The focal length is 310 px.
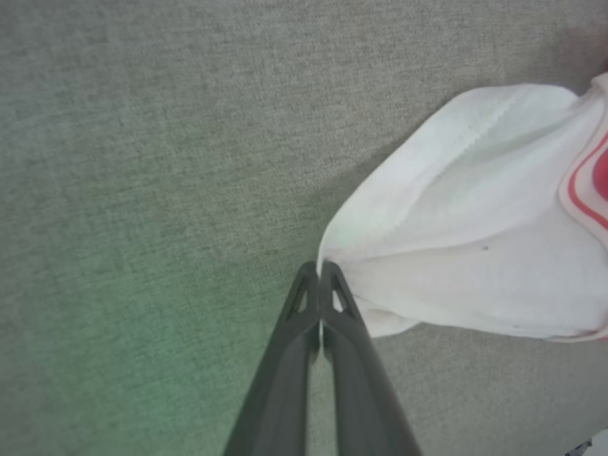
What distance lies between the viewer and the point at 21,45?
3.29 inches

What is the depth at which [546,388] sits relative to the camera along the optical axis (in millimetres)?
139

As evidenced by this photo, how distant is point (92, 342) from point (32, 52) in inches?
3.32

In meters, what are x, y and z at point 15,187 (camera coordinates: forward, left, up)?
(0.087, 0.079, 0.011)

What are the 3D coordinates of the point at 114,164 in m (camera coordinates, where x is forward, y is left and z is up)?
(0.091, 0.054, 0.018)

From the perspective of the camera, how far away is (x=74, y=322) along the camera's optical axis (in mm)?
95

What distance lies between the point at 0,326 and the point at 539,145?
0.185m

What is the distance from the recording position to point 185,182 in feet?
0.311

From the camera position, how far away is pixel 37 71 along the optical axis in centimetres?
8.5

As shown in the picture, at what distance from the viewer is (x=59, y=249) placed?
0.091 meters

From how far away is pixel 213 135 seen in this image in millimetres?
94

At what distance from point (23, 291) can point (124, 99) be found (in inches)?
2.44

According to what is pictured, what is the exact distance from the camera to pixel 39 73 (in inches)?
3.35

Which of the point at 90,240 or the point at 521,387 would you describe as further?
the point at 521,387

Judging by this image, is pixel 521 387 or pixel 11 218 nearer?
pixel 11 218

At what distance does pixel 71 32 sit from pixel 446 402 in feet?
0.601

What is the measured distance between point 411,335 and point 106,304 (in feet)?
0.351

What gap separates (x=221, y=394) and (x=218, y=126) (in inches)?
3.44

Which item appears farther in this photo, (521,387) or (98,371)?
(521,387)

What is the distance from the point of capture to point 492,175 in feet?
0.350

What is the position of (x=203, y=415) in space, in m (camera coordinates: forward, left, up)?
(0.107, 0.034, -0.063)
